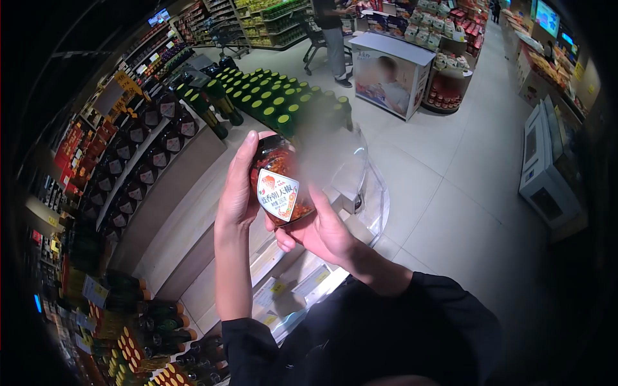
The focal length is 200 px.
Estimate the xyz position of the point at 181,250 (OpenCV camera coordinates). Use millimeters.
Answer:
(-471, 218, 552)

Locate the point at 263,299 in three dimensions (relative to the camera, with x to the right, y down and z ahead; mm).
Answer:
(-210, 441, 674)

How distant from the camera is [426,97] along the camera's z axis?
6.716 feet

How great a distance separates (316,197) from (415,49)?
2140 mm

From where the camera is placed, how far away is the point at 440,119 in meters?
2.167

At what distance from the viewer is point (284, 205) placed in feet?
0.722

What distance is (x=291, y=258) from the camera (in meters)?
0.753

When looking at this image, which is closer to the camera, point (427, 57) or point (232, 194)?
point (232, 194)

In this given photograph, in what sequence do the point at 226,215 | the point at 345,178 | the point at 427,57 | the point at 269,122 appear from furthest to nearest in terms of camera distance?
the point at 427,57, the point at 345,178, the point at 269,122, the point at 226,215

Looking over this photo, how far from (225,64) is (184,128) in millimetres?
845

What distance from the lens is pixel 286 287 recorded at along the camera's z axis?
0.727 m

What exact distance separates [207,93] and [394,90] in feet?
6.029

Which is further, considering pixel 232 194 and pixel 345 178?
pixel 345 178

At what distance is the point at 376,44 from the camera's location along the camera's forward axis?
1.513 meters

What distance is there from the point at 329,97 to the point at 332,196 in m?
0.442

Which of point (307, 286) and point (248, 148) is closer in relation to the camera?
point (248, 148)

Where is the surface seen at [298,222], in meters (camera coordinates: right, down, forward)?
(-0.025, 0.048, 0.278)

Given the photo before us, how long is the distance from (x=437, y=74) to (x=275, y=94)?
78.80 inches

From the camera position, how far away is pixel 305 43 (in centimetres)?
338.1

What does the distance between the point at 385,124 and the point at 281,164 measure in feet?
7.640

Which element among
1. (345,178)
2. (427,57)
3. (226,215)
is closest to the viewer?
(226,215)

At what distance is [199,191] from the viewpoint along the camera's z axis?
618mm

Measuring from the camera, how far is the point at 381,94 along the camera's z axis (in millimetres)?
2015
